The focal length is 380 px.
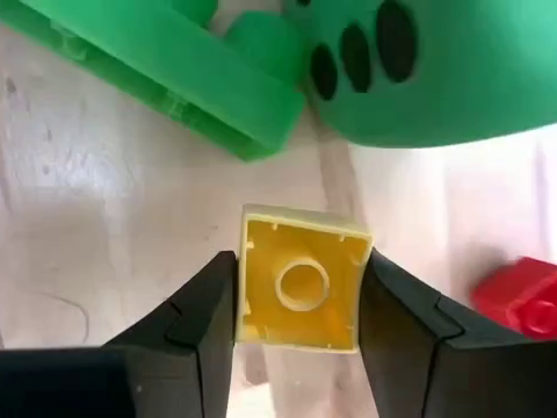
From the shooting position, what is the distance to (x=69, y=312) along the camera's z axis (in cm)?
12.4

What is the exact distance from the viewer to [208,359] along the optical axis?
0.220 ft

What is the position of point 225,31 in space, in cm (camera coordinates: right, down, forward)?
(-1.8, -6.0, 12.5)

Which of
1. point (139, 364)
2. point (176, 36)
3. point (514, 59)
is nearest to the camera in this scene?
point (139, 364)

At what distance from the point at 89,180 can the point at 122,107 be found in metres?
0.026

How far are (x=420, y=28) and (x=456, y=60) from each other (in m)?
0.010

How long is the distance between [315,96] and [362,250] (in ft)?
0.205

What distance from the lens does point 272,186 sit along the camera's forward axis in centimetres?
13.9

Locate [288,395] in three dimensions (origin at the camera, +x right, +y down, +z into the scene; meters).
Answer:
(0.004, 0.075, 0.153)

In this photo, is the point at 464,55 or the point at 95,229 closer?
the point at 464,55

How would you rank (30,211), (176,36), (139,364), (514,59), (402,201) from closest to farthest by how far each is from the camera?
(139,364) < (514,59) < (176,36) < (30,211) < (402,201)

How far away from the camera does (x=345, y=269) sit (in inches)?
3.51

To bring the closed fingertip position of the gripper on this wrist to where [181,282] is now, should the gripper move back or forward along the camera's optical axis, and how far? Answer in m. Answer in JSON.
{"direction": "forward", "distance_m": 0.024}

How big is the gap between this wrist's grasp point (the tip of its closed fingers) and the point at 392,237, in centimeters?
6.3

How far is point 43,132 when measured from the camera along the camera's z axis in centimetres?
11.5

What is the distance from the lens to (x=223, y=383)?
0.081m

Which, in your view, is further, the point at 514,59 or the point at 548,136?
the point at 548,136

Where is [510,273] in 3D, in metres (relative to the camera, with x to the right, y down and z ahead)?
(0.104, 0.029, 0.172)

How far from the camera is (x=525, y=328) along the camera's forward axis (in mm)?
161

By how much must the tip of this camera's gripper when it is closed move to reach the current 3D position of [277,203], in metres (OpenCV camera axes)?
(-0.006, -0.019, 0.031)

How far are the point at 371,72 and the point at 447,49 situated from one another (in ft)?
0.081

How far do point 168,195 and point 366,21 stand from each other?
3.18 inches

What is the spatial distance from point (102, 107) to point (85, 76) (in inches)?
0.42

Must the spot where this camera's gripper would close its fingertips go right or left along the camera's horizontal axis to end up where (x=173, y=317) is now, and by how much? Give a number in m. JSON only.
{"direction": "left", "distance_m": 0.025}

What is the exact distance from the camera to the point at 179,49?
0.092 metres

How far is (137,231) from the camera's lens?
0.417ft
